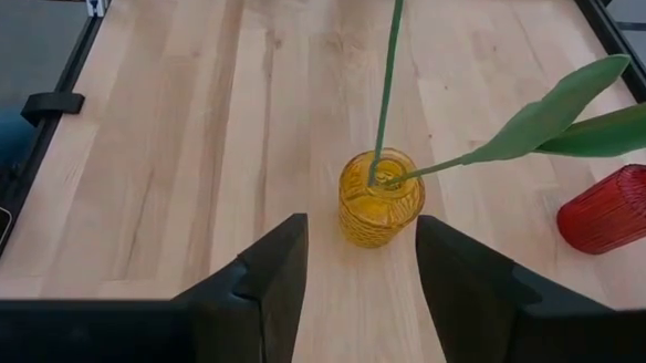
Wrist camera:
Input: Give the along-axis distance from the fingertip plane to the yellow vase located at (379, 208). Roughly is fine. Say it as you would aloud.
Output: fifteen centimetres
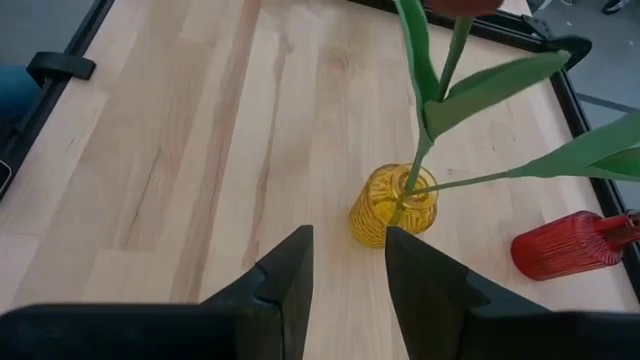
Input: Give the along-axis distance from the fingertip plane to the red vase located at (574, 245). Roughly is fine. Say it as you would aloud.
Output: nineteen centimetres
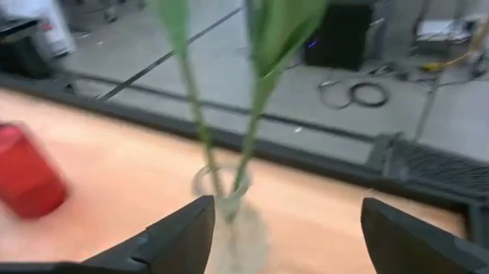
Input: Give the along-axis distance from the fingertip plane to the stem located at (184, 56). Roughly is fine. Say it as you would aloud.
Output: seven centimetres
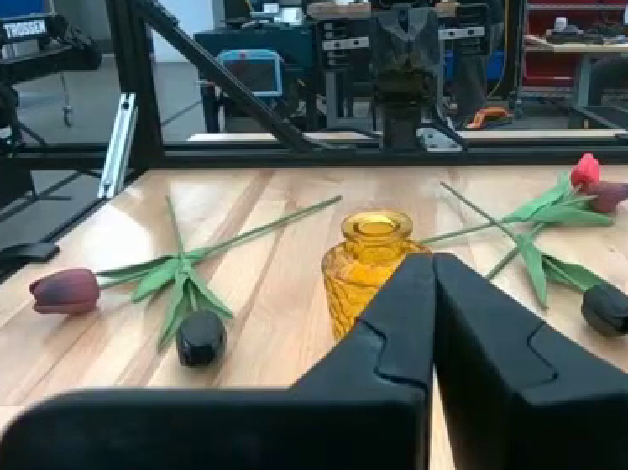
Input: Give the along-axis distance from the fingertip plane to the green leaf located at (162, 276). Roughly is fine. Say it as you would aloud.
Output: thirty-one centimetres
